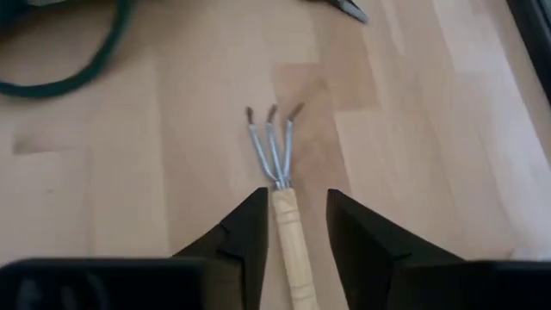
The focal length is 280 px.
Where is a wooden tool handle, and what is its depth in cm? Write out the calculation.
Pixel: (284, 198)
Edges: (283, 253), (306, 248)
Apparent size = sqrt((306 - 283)^2 + (253 - 248)^2) = 24 px
True size ≈ 1.7 cm
Depth = focal length * true size / apparent size = 280 * 1.7 / 24 = 19.8 cm
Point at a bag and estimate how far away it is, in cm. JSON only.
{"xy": [23, 90], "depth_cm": 18.9}
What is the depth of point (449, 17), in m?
0.291
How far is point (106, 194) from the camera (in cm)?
18.8
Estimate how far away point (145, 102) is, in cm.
20.9
